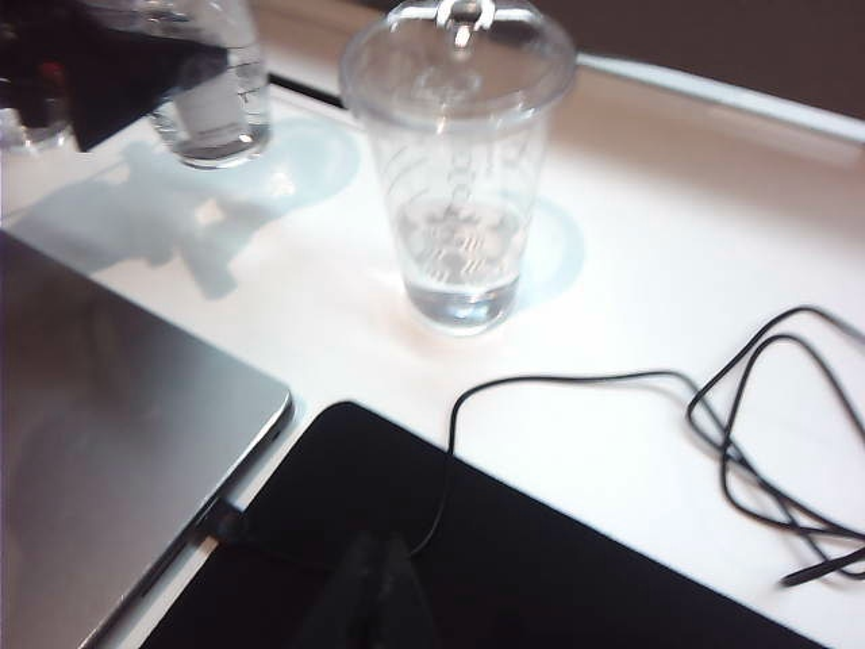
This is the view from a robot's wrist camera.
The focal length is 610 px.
Input: Left of the end effector or right of it, where's the taller cup near (460, 177)?
1. right
2. left
Output: 1
Input: What's the camera's distance to the taller cup near (460, 177)?
1. 2.1 inches
2. 9.7 inches
3. 4.5 inches
Output: 2
